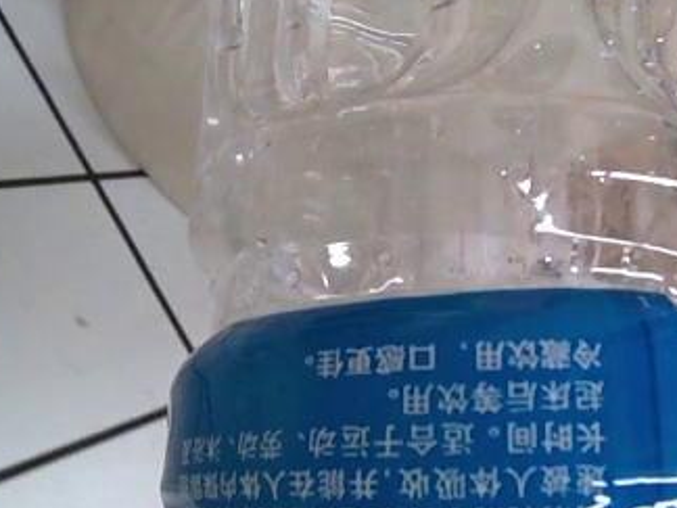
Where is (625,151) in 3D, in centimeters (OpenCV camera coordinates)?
(2.5, -0.9, 7.0)

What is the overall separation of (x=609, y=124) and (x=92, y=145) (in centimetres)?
31.6

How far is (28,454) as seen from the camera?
0.269m

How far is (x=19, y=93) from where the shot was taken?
13.83 inches

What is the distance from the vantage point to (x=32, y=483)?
264 millimetres

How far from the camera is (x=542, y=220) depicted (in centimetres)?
7.0

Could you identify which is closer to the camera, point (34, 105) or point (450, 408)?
point (450, 408)

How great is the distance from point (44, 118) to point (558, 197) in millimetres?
316

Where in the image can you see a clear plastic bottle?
[471,335]

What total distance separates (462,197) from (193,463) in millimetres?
31

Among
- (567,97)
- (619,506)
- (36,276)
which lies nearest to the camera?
(619,506)

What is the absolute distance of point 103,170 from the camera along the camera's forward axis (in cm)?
35.7

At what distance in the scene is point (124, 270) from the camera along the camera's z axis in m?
0.334

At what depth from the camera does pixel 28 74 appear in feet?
1.179

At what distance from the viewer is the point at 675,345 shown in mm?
55

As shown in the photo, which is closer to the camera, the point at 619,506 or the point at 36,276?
the point at 619,506

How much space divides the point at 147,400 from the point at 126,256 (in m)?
0.062

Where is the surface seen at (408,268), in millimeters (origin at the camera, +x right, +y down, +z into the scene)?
(6, 1, 72)
